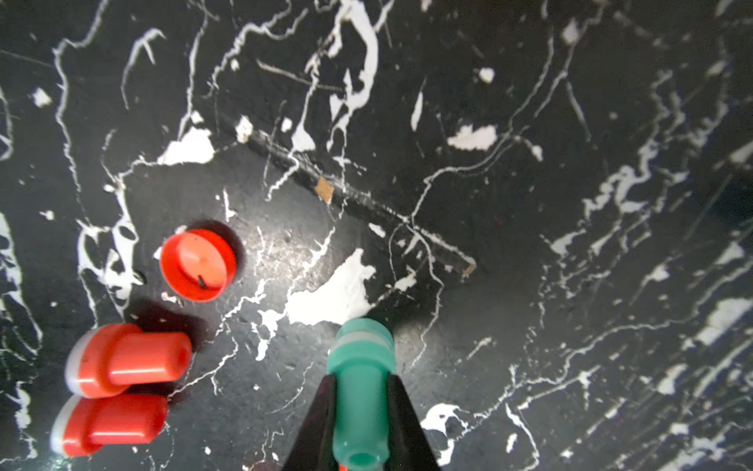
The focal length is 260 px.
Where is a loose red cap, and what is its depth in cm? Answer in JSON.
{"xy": [197, 265], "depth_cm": 9.6}
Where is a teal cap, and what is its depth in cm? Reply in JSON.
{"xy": [362, 328], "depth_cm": 9.7}
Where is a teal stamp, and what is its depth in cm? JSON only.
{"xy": [360, 378], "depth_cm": 8.4}
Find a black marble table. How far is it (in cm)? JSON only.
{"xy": [529, 122], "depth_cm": 7.8}
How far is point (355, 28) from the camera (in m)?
0.074
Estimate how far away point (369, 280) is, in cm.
9.7
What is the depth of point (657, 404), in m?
0.105
